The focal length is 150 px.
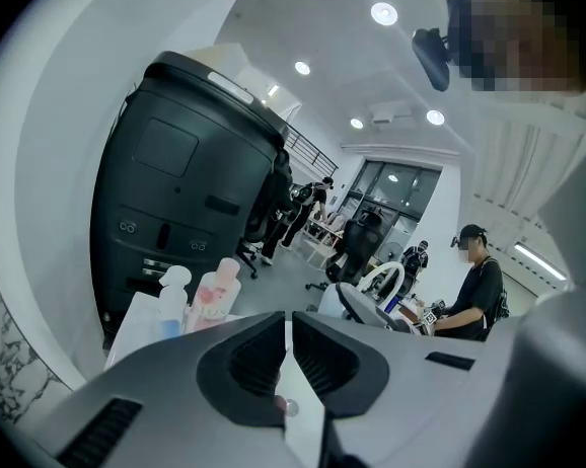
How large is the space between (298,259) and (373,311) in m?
2.563

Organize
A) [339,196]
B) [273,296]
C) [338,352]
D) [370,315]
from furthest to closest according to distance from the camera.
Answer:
[339,196] → [273,296] → [370,315] → [338,352]

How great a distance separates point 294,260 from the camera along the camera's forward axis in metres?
2.561

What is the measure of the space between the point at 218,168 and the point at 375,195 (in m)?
6.275

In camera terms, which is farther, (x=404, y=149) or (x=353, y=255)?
(x=404, y=149)

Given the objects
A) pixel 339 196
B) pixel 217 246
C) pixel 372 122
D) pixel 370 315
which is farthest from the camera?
pixel 339 196

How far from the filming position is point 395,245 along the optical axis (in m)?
4.337

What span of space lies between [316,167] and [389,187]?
306.4cm

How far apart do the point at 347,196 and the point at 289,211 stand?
5709 mm

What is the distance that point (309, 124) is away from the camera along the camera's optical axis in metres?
5.277

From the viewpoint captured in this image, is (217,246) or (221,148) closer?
(221,148)

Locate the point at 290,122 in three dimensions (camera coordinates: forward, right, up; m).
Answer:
(4.951, -0.089, 4.165)

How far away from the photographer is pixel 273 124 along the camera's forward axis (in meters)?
0.373

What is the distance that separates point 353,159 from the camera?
6091 millimetres

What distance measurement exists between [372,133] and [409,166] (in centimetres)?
184.6

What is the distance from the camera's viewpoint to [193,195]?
15.34 inches

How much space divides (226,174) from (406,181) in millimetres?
6174

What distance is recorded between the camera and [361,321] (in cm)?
15.4

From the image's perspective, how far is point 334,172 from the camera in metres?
6.642

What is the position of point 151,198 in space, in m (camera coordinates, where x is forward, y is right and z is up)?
(0.325, -0.388, 0.100)

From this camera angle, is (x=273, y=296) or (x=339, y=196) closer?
(x=273, y=296)

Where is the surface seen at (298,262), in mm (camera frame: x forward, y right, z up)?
(2574, 95, -494)

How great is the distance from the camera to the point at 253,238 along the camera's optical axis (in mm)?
1286
